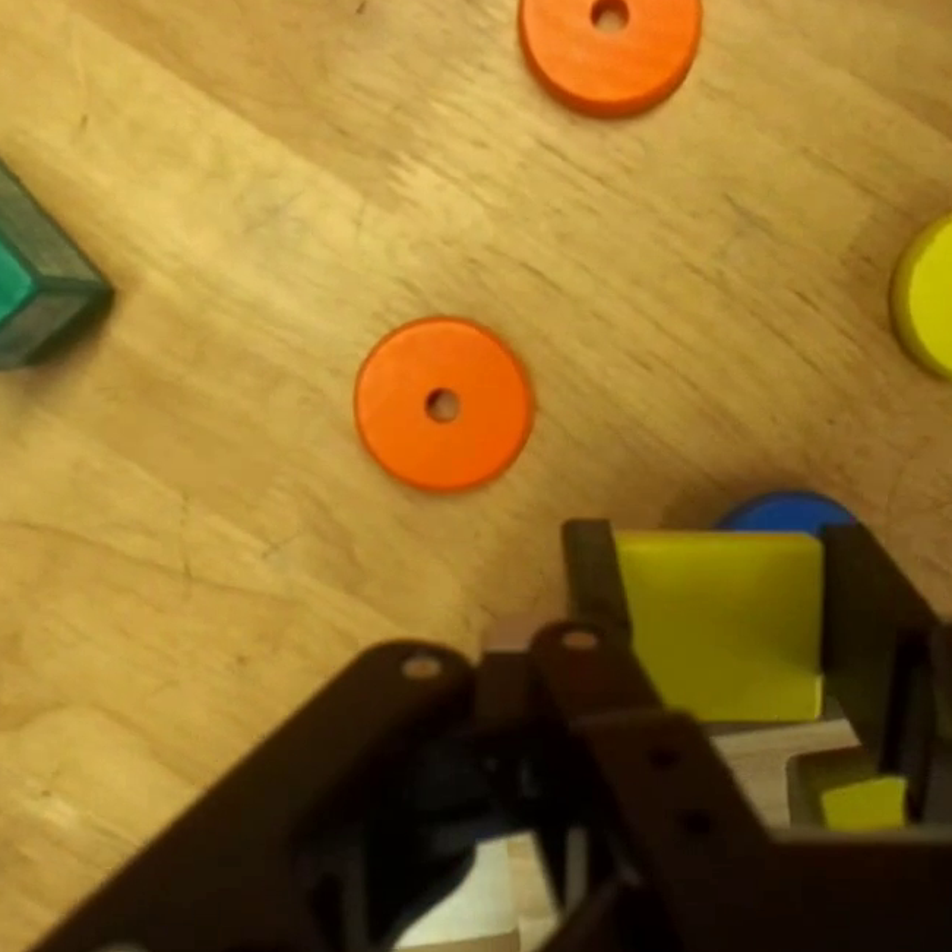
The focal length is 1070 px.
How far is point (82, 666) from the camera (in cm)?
23.9
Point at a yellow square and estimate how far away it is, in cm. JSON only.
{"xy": [718, 628], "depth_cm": 16.3}
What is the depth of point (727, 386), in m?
0.232
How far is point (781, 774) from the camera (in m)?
0.236
